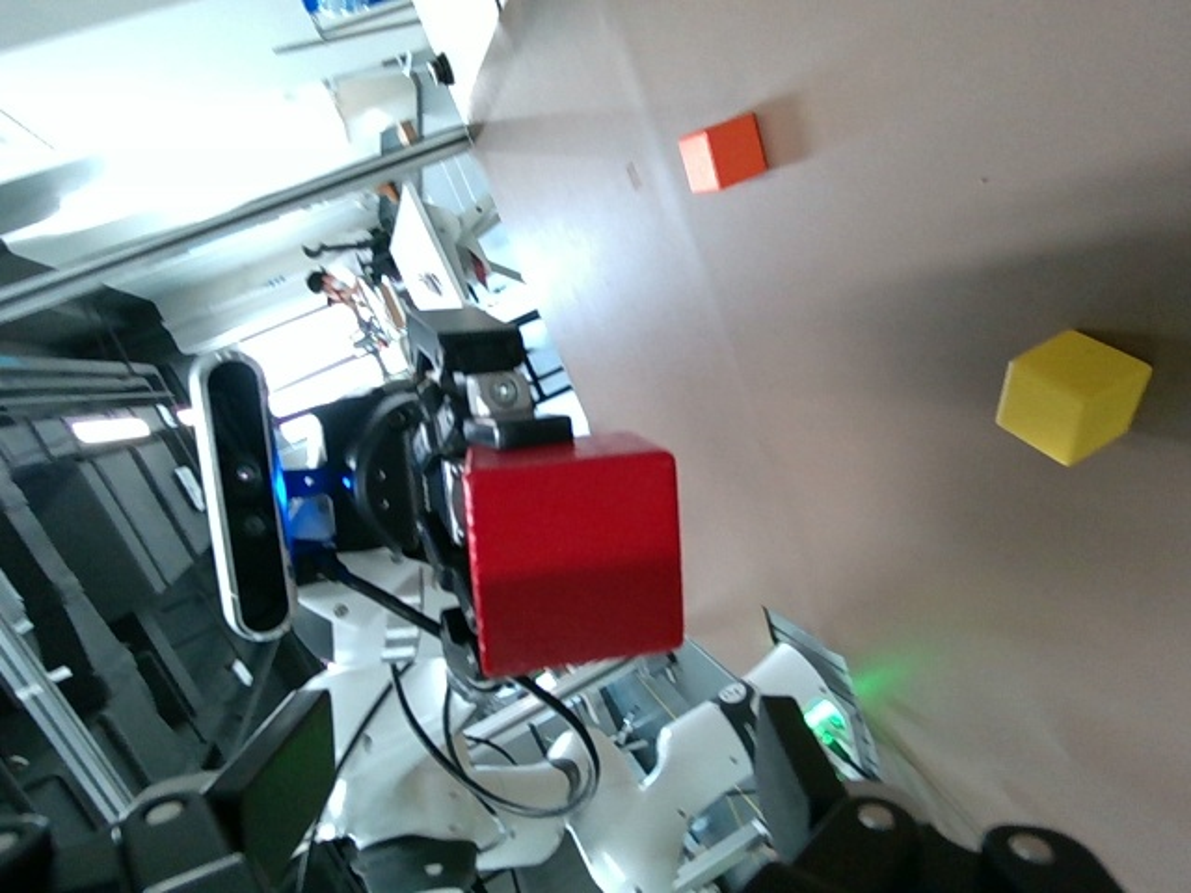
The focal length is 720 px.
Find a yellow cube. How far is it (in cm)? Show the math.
Position in the image: (1072, 391)
Edge pixels: (1008, 370), (1129, 424)
Apparent size = √((1129 − 1008)² + (424 − 370)²) = 133 px
Actual size ≈ 6.9 cm
Depth = focal length × actual size ÷ apparent size = 720 × 6.9 ÷ 133 = 37.4 cm
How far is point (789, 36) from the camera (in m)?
0.521
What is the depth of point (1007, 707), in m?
0.640
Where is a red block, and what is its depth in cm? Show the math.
Position in the image: (572, 521)
Edge pixels: (564, 444), (588, 659)
Apparent size = √((588 − 564)² + (659 − 444)²) = 216 px
Actual size ≈ 6.4 cm
Depth = focal length × actual size ÷ apparent size = 720 × 6.4 ÷ 216 = 21.3 cm
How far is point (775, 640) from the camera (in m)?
1.126
